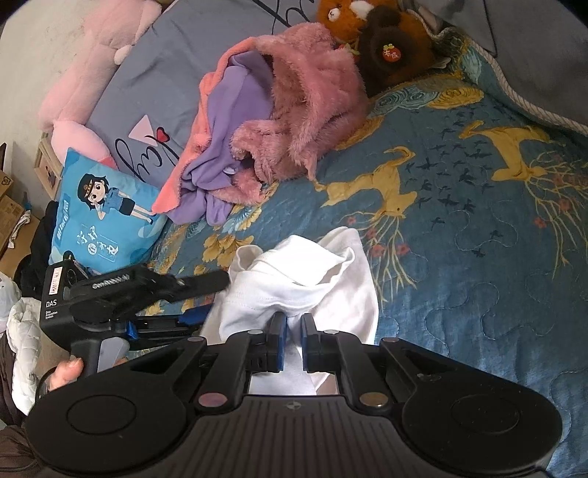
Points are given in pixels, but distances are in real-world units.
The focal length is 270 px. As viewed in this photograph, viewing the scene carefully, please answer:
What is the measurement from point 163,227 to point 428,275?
761 millimetres

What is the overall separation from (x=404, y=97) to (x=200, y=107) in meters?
0.320

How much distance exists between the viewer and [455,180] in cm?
19.9

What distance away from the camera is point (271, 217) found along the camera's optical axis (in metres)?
0.349

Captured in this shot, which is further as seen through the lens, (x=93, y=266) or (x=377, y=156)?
(x=93, y=266)

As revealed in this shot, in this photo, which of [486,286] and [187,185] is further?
[187,185]

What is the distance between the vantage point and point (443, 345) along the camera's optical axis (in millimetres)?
143

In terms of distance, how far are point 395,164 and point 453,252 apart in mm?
125

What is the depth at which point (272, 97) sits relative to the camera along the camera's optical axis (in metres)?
0.347

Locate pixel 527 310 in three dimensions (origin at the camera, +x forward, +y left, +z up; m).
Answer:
(0.116, -0.138, -0.033)

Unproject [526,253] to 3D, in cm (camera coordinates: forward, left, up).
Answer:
(13.2, -15.2, 0.2)

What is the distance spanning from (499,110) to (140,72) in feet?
2.489

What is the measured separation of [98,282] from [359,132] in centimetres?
34.8

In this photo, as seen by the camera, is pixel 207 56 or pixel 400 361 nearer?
pixel 400 361

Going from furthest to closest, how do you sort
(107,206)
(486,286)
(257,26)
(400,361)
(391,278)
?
(107,206) > (257,26) > (391,278) > (486,286) > (400,361)

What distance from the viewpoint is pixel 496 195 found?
0.166 m

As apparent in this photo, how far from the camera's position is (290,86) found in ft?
0.994

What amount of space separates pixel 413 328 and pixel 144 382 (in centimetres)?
15.7

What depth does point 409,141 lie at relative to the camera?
26.3 cm

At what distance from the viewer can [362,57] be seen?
0.330 metres

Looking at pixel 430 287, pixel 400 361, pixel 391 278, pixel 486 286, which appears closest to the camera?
pixel 400 361

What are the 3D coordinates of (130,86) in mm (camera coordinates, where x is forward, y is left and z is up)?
(530, 447, 458)

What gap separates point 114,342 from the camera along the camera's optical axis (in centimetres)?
19.2
